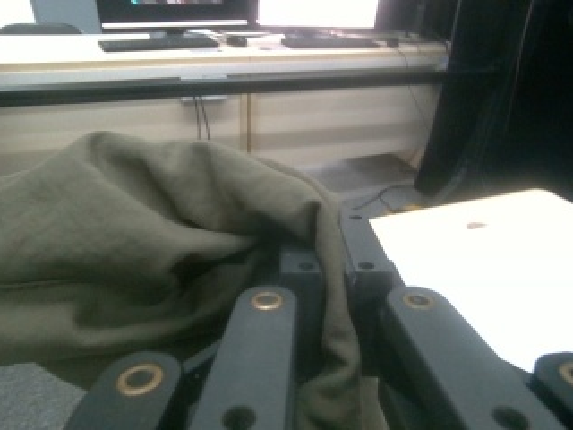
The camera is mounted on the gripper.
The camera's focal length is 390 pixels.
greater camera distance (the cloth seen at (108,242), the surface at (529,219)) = surface at (529,219)
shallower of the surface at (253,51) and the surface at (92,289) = surface at (92,289)
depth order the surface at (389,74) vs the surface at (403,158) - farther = surface at (403,158)
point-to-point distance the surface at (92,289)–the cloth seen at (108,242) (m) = 0.015
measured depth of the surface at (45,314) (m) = 0.095
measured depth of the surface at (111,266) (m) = 0.093
